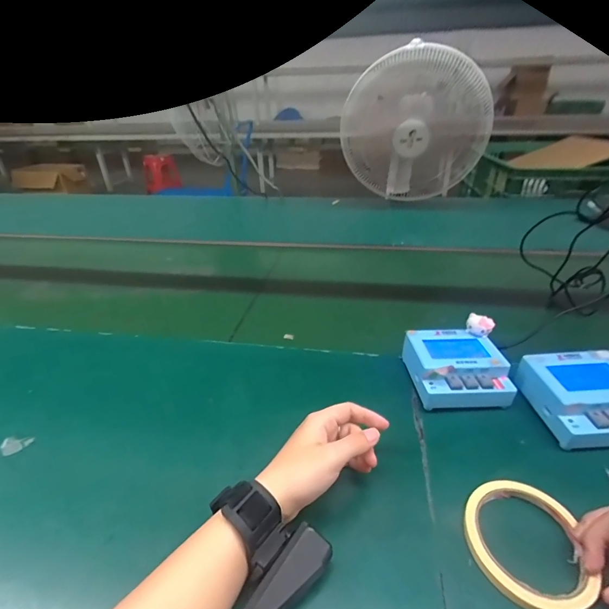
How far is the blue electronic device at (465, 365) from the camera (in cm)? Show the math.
Endpoints: (404, 365), (510, 365)
True span ~ 12.9 cm
Span in pixels = 510 - 404 = 106 px
Focal length ~ 350 px
Distance = focal length * true span / span in pixels = 350 * 12.9 / 106 = 42.6 cm
